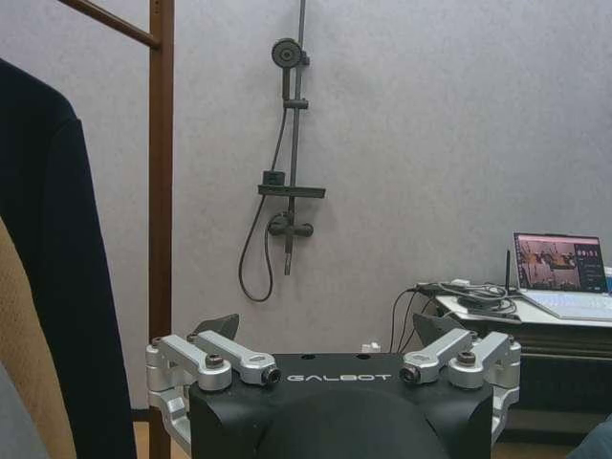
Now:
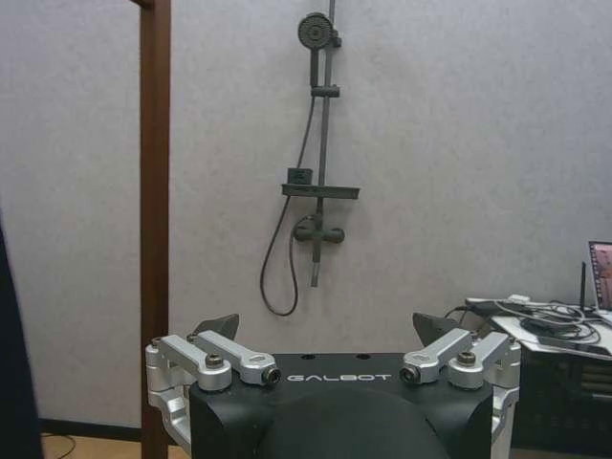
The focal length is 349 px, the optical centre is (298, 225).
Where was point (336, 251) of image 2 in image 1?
[305, 244]
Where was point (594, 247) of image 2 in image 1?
[518, 237]
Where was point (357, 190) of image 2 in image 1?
[323, 190]
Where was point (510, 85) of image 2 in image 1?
[452, 101]
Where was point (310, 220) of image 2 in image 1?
[283, 216]
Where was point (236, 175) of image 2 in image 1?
[217, 176]
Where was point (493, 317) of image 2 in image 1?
[437, 296]
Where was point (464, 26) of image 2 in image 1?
[414, 50]
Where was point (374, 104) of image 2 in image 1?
[338, 115]
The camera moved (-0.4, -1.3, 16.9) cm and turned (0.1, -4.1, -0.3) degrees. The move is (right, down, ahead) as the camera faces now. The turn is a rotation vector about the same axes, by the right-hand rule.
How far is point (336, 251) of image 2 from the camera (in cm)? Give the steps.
Same point in image 1: (305, 244)
Lens distortion: small
Corrected for the turn = (305, 244) rotated by (-0.1, 4.1, 0.3) degrees = (330, 245)
Disparity in x = 330 - 336 = -6 px, too small to triangulate
Depth by eye: about 126.9 cm
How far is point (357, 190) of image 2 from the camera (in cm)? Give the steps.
Same point in image 1: (323, 190)
Lens distortion: small
Corrected for the turn = (323, 190) rotated by (-0.1, 4.1, 0.3) degrees = (348, 191)
Disparity in x = 348 - 357 = -9 px, too small to triangulate
Depth by eye: about 118.2 cm
